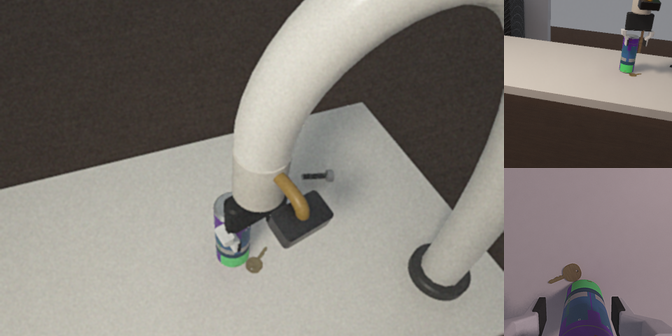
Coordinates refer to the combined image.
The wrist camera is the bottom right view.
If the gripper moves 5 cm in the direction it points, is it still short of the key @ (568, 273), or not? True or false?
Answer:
true
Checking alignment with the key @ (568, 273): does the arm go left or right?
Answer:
left
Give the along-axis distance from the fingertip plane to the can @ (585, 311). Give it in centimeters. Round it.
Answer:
2 cm
